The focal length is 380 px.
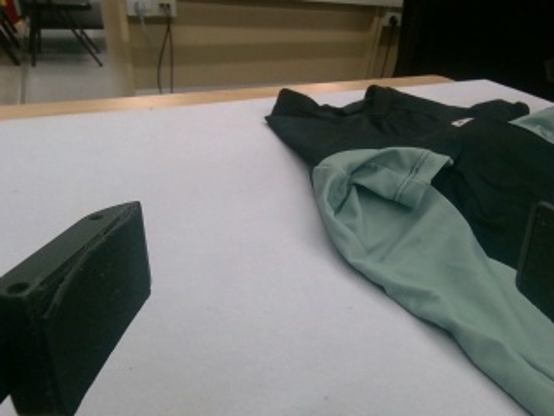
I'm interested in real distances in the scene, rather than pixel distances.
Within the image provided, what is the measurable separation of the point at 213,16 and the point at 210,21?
0.079 feet

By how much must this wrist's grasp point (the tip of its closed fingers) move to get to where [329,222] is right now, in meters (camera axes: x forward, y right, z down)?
(0.118, 0.018, 0.003)

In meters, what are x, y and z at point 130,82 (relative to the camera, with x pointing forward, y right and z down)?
(1.486, -0.572, -0.493)

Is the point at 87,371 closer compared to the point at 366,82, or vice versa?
the point at 87,371

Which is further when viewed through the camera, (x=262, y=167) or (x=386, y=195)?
(x=262, y=167)

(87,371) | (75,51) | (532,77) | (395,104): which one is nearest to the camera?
(87,371)

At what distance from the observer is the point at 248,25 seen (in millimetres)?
1558

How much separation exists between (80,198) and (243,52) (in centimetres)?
151.0

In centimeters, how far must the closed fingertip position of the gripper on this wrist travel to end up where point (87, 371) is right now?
7.0

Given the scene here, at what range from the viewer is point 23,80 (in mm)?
2504

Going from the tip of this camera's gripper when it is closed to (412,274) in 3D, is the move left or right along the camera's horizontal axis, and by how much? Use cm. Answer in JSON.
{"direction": "right", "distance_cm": 6.2}

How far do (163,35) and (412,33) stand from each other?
0.978m

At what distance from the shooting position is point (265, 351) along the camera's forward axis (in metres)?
0.170

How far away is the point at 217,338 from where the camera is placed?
17.4cm

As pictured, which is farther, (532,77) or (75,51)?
(75,51)

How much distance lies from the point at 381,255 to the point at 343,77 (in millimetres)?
1832

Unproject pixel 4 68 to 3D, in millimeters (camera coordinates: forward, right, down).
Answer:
(2672, -1905, -976)

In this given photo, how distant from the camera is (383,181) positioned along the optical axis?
0.774 feet

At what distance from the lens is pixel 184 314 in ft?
0.603

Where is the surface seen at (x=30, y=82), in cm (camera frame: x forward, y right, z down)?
(249.3, -161.2, -82.2)

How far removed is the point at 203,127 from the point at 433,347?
0.287 m

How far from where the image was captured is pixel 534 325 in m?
0.188

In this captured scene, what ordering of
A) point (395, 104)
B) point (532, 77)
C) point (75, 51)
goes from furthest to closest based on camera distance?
point (75, 51) > point (532, 77) > point (395, 104)

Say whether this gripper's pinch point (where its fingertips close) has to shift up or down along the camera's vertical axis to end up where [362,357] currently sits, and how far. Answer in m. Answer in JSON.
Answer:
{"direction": "down", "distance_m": 0.062}

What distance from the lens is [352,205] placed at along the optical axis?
0.794ft

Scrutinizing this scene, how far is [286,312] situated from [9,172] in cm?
22.9

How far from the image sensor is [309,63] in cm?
177.0
